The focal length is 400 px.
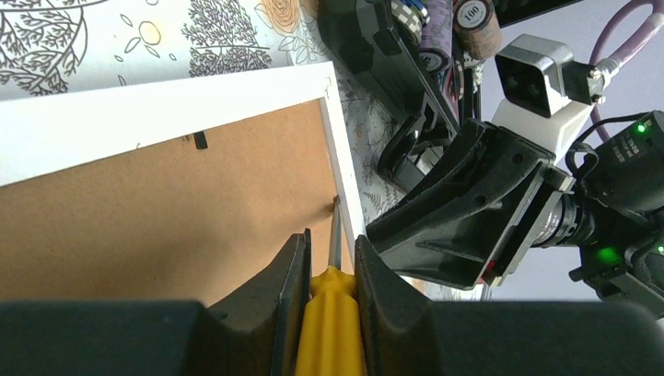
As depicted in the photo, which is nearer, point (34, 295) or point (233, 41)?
point (34, 295)

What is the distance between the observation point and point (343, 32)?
0.247 m

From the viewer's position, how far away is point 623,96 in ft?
2.064

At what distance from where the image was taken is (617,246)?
29.2 centimetres

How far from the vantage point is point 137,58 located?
0.144 m

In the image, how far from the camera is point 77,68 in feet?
0.410

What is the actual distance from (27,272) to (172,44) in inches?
3.88

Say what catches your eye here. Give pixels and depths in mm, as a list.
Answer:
- screwdriver (330, 332): 90 mm

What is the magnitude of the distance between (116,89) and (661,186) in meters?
0.310

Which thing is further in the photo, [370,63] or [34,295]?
[370,63]

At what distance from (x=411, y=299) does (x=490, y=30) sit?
367 millimetres

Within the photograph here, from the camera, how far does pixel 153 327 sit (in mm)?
33

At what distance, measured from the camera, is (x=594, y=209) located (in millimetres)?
287

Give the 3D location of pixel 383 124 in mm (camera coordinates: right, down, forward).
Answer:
(46, -56, 355)

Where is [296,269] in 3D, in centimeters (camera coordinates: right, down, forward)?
(-0.9, 2.1, 10.3)

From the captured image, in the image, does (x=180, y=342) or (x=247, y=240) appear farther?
(x=247, y=240)

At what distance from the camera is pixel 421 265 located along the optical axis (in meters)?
0.259

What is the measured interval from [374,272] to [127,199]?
0.261 feet
